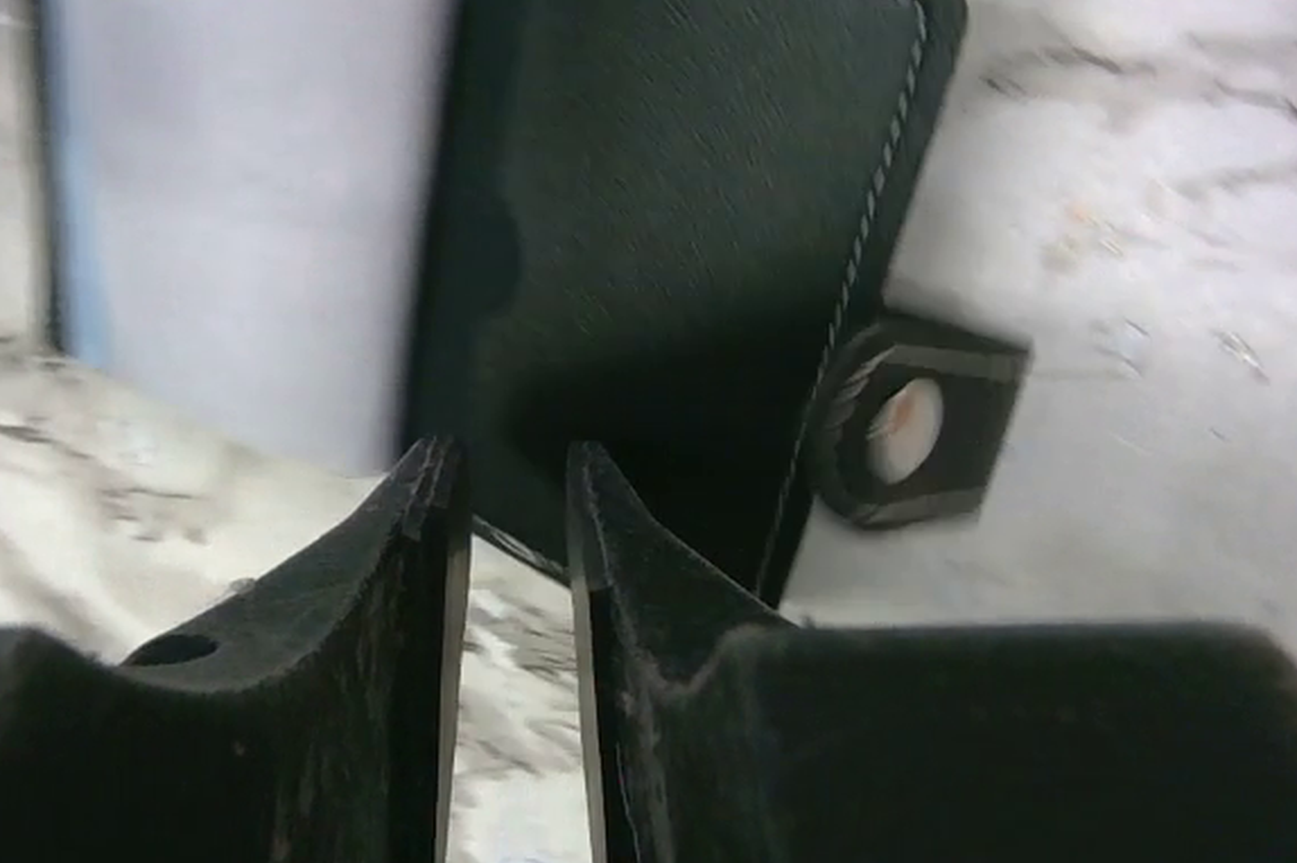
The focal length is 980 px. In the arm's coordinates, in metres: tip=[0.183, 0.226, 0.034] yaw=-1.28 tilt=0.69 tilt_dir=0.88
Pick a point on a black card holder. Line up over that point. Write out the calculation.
Black card holder: pixel (701, 73)
Going straight down, the gripper lands at: (549, 432)
Offset right in the image ≈ 0.024 m
Offset up in the image ≈ 0.056 m
Image right, in the arm's axes = (cos(yaw), sin(yaw)) = (cos(-1.28), sin(-1.28)) = (0.287, -0.958)
Image up, in the arm's axes = (-sin(yaw), cos(yaw)) = (0.958, 0.287)
Move = offset right · image right + offset up · image up = 0.024 · (0.287, -0.958) + 0.056 · (0.958, 0.287) = (0.061, -0.007) m
Target = tip + move = (0.183, 0.226) + (0.061, -0.007) = (0.244, 0.219) m
Length of the move = √(0.061² + (-0.007)²) = 0.061 m
Already lined up (within 0.02 m)? 0.061 ≥ 0.02, so no
